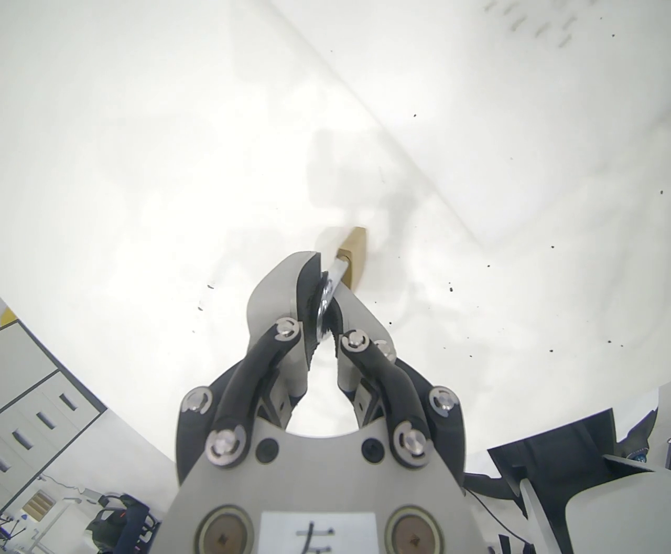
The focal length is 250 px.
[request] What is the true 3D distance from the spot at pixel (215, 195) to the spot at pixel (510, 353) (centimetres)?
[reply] 23.0 cm.
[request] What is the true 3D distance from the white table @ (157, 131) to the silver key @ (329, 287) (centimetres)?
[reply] 14.0 cm.
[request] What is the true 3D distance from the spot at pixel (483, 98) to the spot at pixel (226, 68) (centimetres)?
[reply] 13.0 cm.
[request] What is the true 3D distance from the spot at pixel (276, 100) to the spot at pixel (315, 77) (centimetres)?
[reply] 2.3 cm.
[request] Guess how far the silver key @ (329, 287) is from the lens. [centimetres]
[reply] 11.0 cm.
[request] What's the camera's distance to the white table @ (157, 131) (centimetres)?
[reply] 14.2 cm.
